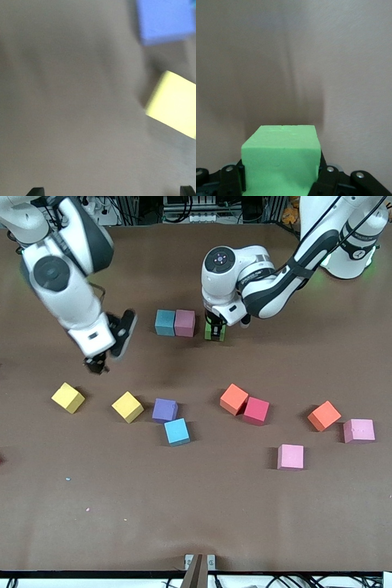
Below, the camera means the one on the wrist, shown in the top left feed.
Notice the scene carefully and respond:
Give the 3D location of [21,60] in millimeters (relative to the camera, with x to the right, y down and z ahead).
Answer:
(-108, -54, 347)

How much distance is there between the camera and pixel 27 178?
35.7 cm

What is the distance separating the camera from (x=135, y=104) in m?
0.324

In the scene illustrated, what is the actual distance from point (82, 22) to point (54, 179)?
0.766 feet

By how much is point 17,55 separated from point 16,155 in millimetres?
148

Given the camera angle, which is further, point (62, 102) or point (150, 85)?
point (62, 102)

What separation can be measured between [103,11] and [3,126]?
0.223m

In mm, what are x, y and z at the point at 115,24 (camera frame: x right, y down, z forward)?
(25, -103, 324)

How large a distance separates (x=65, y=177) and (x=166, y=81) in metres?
0.207

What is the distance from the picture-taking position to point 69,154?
1.130ft

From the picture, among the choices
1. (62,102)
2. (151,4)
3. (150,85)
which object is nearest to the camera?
(151,4)

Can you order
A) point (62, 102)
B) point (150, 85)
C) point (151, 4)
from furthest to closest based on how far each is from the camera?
point (62, 102) → point (150, 85) → point (151, 4)

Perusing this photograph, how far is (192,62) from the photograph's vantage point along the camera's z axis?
0.309 metres

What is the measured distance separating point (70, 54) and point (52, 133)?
11.8 cm

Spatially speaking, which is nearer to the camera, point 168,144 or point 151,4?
point 151,4

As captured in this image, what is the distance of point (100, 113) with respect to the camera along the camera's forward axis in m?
0.333

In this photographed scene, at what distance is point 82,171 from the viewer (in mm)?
343

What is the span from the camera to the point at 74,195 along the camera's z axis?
0.346 metres

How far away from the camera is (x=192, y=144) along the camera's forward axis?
31.4 centimetres

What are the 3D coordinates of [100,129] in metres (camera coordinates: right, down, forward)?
(0.005, 0.046, 0.334)

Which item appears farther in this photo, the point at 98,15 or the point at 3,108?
the point at 3,108

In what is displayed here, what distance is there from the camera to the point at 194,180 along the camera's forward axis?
1.037 ft
